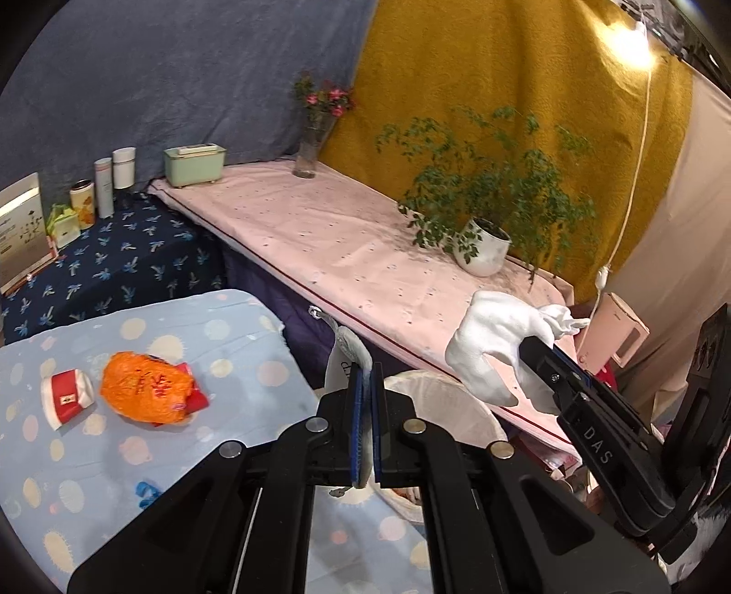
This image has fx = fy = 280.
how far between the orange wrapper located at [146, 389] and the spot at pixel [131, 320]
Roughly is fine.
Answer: 19 cm.
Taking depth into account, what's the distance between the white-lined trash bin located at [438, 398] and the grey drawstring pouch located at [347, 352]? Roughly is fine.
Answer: 42 cm.
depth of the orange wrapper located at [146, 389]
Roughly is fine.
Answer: 25 cm.
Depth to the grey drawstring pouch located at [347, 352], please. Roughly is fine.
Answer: 12 cm.
